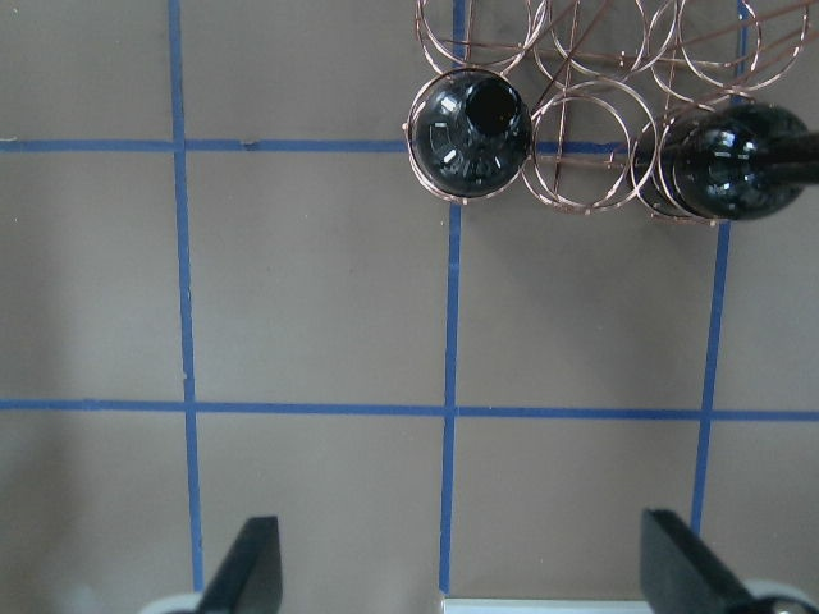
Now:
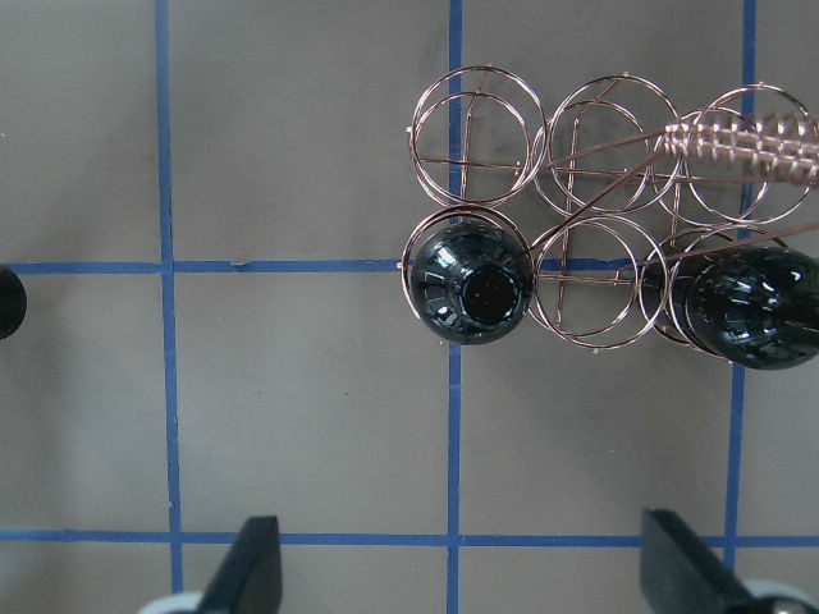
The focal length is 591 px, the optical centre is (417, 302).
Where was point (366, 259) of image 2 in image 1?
[371, 139]
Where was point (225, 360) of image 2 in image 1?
[235, 237]
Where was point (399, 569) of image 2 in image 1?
[399, 437]
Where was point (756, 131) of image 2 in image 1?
out of view
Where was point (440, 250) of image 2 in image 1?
[444, 99]
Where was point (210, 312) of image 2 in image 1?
[220, 190]
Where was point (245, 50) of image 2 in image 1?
out of view
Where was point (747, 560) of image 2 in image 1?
[722, 435]
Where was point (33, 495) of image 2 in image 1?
[54, 366]
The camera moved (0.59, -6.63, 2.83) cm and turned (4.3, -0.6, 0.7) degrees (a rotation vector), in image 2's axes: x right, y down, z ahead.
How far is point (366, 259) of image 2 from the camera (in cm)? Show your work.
In image 1: (371, 139)
Lens distortion: small
With the camera's turn undone = (371, 139) rotated by (-4.3, 0.6, -0.7) degrees = (376, 186)
Parallax in y = 186 - 259 = -73 px
Pixels from centre = 186 - 302 = -116 px
Depth = (focal length · move down - pixels from centre · move ahead) / parallax = (591 · (-6.63) - (-116) · 2.83) / (-73) = (-3918.33 - (-328.28)) / (-73) = -3590.05 / (-73) = 49.2 cm
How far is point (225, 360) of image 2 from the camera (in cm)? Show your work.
In image 1: (235, 237)
Lens distortion: small
With the camera's turn undone = (235, 237) rotated by (-4.3, 0.6, -0.7) degrees = (242, 284)
Parallax in y = 284 - 360 = -76 px
Pixels from centre = 284 - 302 = -18 px
Depth = (focal length · move down - pixels from centre · move ahead) / parallax = (591 · (-6.63) - (-18) · 2.83) / (-76) = (-3918.33 - (-50.94)) / (-76) = -3867.39 / (-76) = 50.9 cm
